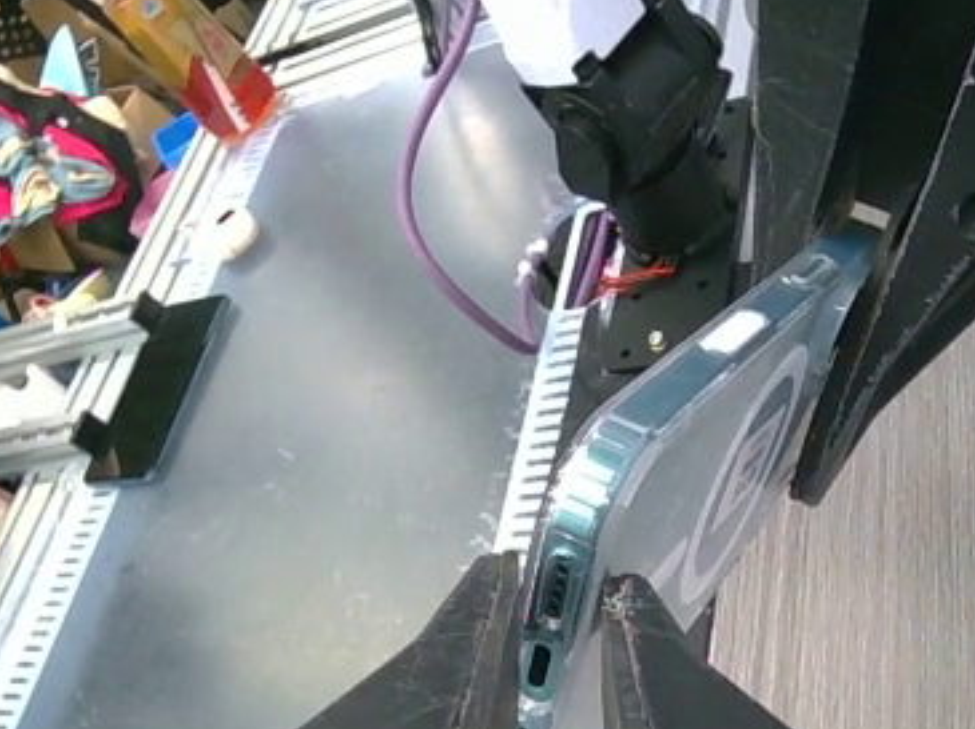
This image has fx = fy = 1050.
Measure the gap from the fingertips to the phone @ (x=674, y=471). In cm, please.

about 2.7 centimeters

